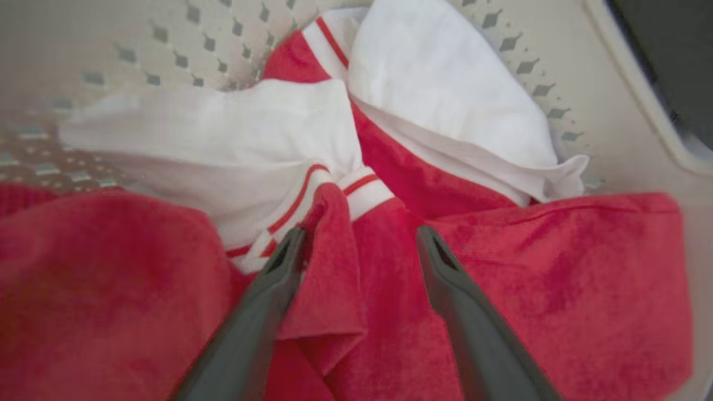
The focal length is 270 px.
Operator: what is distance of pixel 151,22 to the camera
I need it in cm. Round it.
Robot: Around 10 centimetres.
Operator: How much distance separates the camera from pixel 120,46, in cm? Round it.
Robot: Around 9 centimetres.
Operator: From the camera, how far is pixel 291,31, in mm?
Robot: Around 141 millimetres.
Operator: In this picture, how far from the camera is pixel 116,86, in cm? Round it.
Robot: Around 11 centimetres.
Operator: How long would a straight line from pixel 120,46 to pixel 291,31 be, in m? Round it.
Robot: Around 0.08 metres.
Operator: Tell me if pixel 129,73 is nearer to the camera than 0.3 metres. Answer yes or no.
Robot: Yes.
